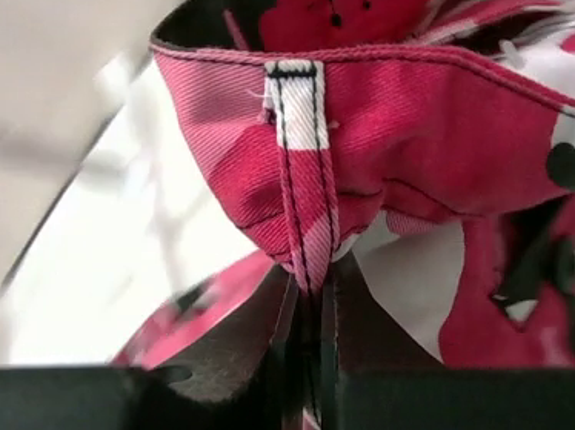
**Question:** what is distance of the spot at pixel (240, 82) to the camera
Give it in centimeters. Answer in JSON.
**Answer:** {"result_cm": 11}

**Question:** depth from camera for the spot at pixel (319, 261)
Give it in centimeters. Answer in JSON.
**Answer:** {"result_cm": 12}

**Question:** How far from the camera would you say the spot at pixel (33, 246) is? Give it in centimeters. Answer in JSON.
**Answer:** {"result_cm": 95}

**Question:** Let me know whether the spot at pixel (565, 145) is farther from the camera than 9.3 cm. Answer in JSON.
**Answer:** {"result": true}

